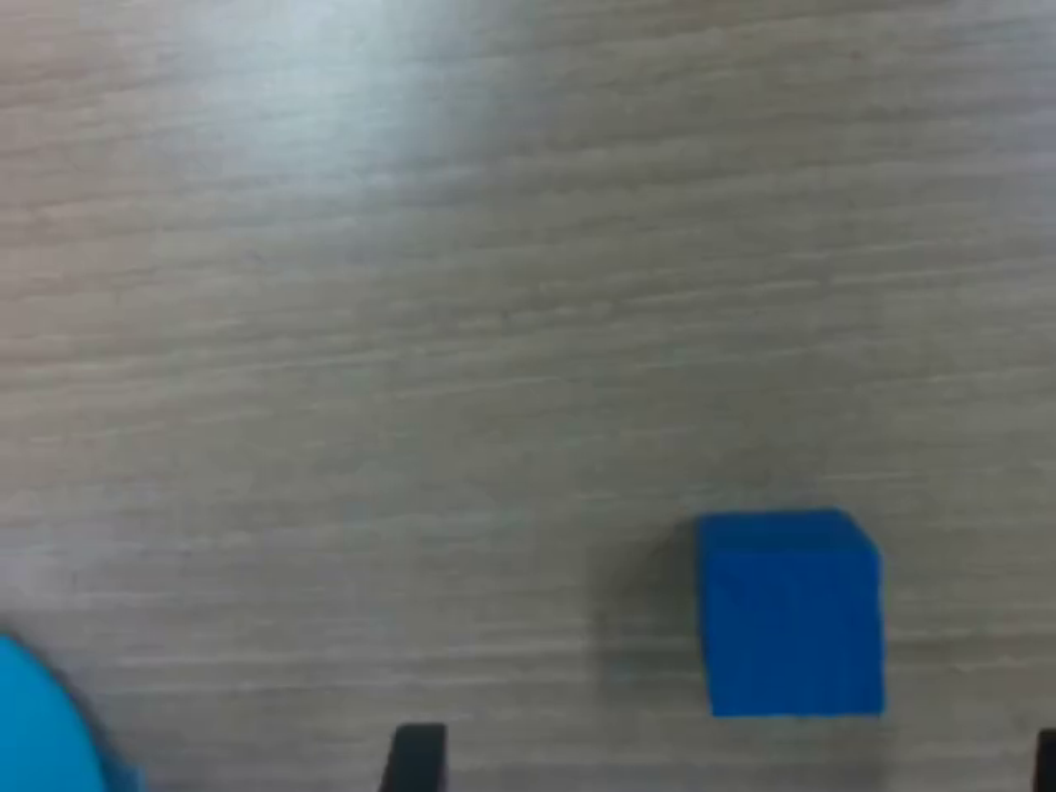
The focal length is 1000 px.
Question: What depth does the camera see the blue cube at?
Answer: about 15.0 cm

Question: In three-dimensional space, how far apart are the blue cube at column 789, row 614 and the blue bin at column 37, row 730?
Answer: about 13.3 cm

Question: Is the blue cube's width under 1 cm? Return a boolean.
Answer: false

